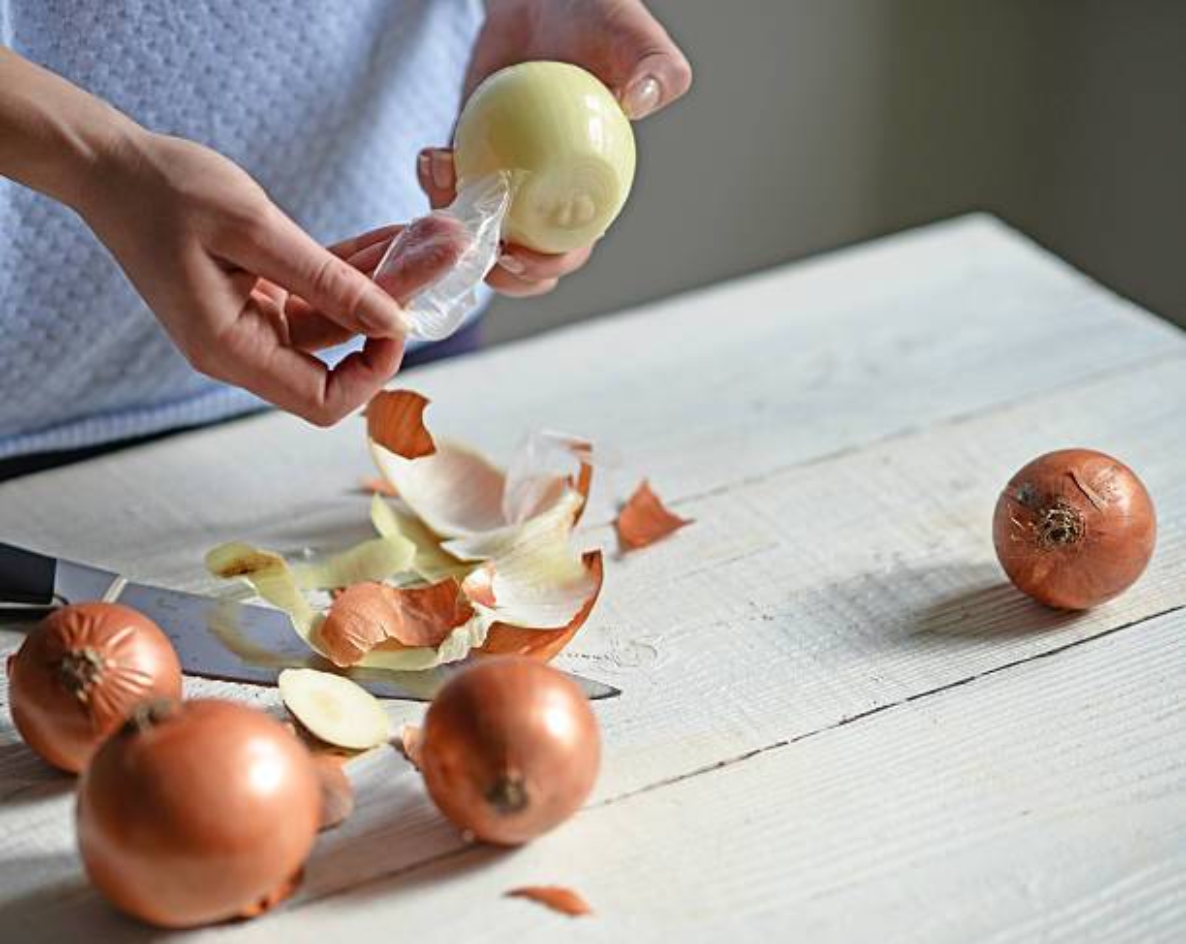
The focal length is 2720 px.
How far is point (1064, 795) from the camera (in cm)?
93.8
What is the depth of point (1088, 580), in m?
1.03
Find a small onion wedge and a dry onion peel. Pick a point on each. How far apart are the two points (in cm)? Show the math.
Small onion wedge: pixel (334, 708), depth ≈ 97.9 cm
Dry onion peel: pixel (390, 619), depth ≈ 103.1 cm
Gap across the image ≈ 3.3 cm
Depth gap = 103.1 - 97.9 = 5.2 cm
Straight-line distance = √(gap across the image² + depth gap²) = √(3.3² + 5.2²) = 6.2 cm
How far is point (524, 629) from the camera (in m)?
1.02
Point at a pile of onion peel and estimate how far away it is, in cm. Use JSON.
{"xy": [444, 553], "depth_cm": 110.0}
